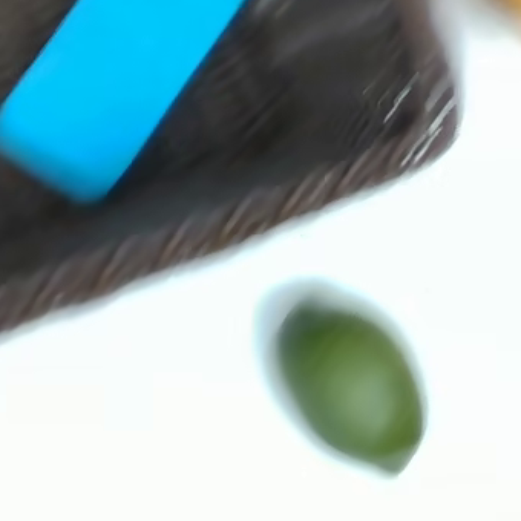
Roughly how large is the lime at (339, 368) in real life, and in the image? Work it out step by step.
Real span ≈ 7.3 cm
Opposite edges: (286, 315), (417, 447)
Span in pixels = √((417 - 286)² + (447 - 315)²) = 186 px
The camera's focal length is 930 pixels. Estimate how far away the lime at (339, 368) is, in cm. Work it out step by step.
Distance from the camera = focal length · real span / span in pixels = 930 · 7.3 / 186 = 36.5 cm
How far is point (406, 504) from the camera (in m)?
0.40
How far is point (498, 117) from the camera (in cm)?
41.2
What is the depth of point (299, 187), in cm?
29.3
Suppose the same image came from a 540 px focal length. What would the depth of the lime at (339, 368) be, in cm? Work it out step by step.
Distance from the camera = focal length · real span / span in pixels = 540 · 7.3 / 186 = 21.2 cm
